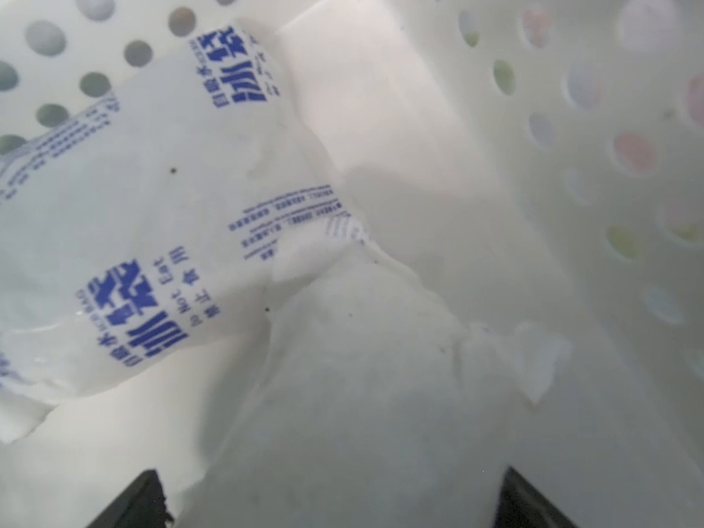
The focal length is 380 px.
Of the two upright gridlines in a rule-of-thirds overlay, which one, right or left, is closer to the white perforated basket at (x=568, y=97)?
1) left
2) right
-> 2)
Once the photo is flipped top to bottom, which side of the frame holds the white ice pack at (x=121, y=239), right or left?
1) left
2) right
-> 1)
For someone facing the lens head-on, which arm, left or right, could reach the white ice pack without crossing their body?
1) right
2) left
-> 1)
